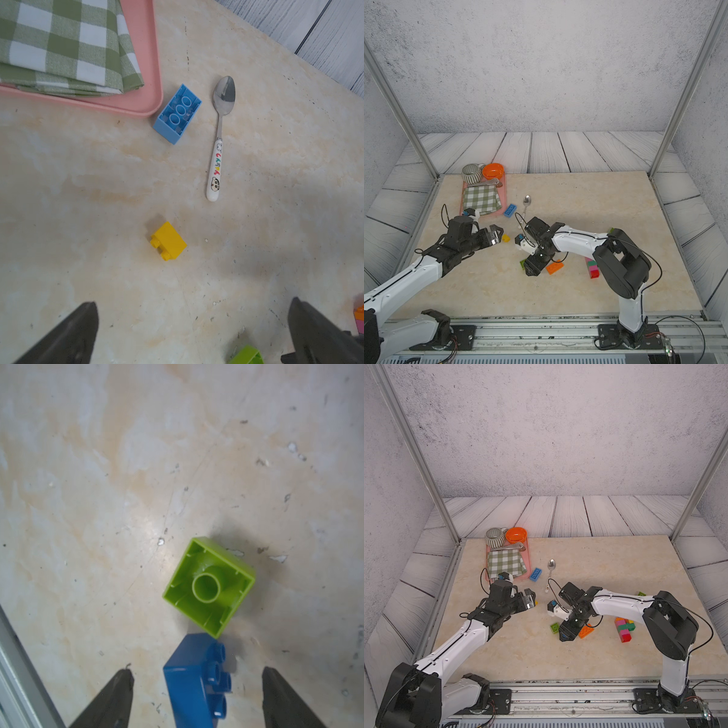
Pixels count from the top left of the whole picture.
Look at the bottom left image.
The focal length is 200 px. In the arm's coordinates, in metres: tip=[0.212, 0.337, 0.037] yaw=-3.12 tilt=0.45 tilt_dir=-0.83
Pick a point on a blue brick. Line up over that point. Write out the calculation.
Blue brick: at (196, 682)
Going straight down, the gripper lands at: (199, 674)
Offset right in the image ≈ 0.001 m
Offset up in the image ≈ 0.001 m
Image right, in the arm's axes = (cos(yaw), sin(yaw)) = (cos(-3.12), sin(-3.12)) = (-1.000, -0.022)
Image up, in the arm's axes = (-sin(yaw), cos(yaw)) = (0.022, -1.000)
Move = offset right × image right + offset up × image up = 0.001 × (-1.000, -0.022) + 0.001 × (0.022, -1.000) = (-0.001, -0.001) m
Target = tip + move = (0.212, 0.337) + (-0.001, -0.001) = (0.211, 0.336) m
Distance to move = √((-0.001)² + (-0.001)²) = 0.001 m
Lined up before moving (within 0.02 m)? 0.001 < 0.02, so yes
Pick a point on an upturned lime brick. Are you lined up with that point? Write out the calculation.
Upturned lime brick: at (209, 586)
Going straight down, the gripper lands at: (199, 674)
Offset right in the image ≈ 0.002 m
Offset up in the image ≈ 0.037 m
Image right, in the arm's axes = (cos(yaw), sin(yaw)) = (cos(-3.12), sin(-3.12)) = (-1.000, -0.022)
Image up, in the arm's axes = (-sin(yaw), cos(yaw)) = (0.022, -1.000)
Move = offset right × image right + offset up × image up = 0.002 × (-1.000, -0.022) + 0.037 × (0.022, -1.000) = (-0.001, -0.037) m
Target = tip + move = (0.212, 0.337) + (-0.001, -0.037) = (0.211, 0.300) m
Distance to move = √((-0.001)² + (-0.037)²) = 0.037 m
Lined up (within 0.02 m)? 0.037 ≥ 0.02, so no
